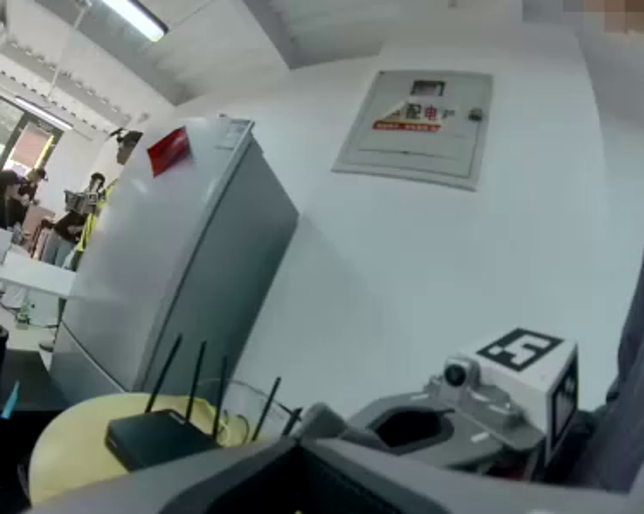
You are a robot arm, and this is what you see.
**depth check: point (x=198, y=330) vs the table at pixel (x=76, y=446), which is farther**
Probably point (x=198, y=330).

**Length of the straight line joining point (x=214, y=306) and the router at pixel (x=159, y=435)? Give it in millimetres.**
The distance is about 483mm.

**what depth is the router at pixel (x=159, y=435) at
Give it in millimetres.**
It's 325mm away.

**I want to know how far point (x=517, y=339) is from the camera. Give it in millimetres.**
174mm or so.

**How far from the camera would you say point (x=73, y=399) is? Give it in millimetres.**
The camera is 520mm from point (x=73, y=399).

**i need the depth for point (x=284, y=195)
Give it in millimetres.**
Roughly 1002mm from the viewpoint.

